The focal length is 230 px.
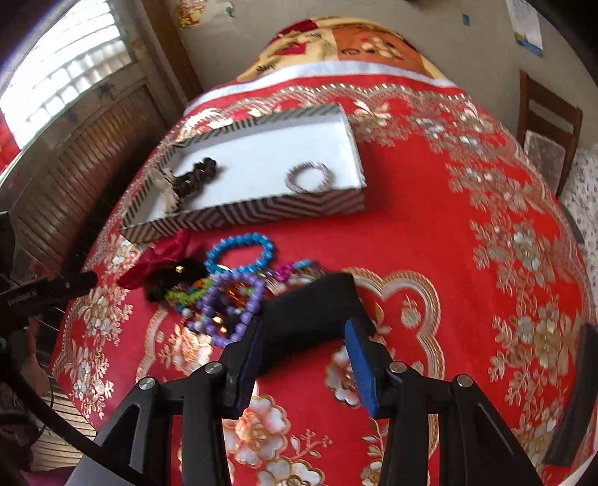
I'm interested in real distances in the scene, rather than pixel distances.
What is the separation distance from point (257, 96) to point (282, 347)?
0.51 m

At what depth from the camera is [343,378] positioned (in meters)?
0.15

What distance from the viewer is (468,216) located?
0.652ft

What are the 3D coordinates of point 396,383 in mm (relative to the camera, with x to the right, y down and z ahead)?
(34, 41, 69)

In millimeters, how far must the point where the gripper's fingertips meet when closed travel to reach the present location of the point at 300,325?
23

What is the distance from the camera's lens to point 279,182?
0.892 ft

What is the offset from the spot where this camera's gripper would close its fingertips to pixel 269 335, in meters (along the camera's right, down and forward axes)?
(-0.023, 0.011, 0.023)

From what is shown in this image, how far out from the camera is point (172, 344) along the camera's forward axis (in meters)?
0.19

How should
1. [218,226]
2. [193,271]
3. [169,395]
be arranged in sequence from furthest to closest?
[218,226], [193,271], [169,395]

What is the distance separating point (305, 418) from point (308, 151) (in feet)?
1.03

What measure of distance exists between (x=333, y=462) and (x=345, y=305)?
12.0 centimetres

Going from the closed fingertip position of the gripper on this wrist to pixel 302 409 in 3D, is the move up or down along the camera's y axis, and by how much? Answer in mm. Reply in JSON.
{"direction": "down", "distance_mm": 70}

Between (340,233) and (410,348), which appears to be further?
(340,233)

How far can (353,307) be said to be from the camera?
157 millimetres

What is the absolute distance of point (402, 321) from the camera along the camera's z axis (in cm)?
16.5

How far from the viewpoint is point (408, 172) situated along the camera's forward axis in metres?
0.25

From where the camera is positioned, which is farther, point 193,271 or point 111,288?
point 111,288

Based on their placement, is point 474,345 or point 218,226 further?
point 218,226

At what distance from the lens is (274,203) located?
0.21 metres

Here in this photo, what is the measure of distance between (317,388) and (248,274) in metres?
0.11

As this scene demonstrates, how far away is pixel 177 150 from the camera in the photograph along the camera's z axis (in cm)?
37.4

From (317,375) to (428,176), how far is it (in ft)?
0.83

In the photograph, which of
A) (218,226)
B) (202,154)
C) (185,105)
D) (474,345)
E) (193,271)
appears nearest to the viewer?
(474,345)

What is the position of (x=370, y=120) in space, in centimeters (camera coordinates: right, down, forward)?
(12.0, -25.0, 32.8)

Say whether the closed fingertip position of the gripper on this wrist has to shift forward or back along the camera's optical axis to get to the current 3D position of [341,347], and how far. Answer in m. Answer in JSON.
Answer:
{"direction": "forward", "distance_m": 0.036}

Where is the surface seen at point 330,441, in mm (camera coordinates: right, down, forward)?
(21, 127, 130)

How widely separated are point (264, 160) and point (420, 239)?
0.773 ft
